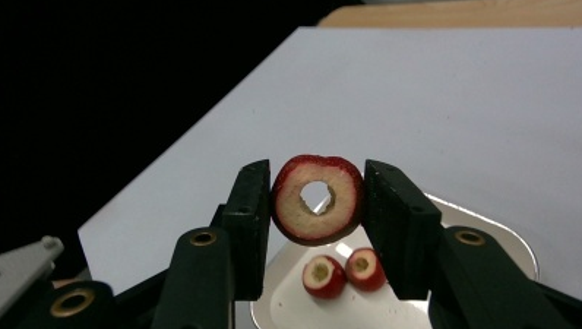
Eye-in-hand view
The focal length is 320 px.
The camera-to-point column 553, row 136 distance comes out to 23.5 cm.
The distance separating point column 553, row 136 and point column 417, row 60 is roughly 17.4 cm.
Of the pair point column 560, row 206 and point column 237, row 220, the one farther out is point column 560, row 206.
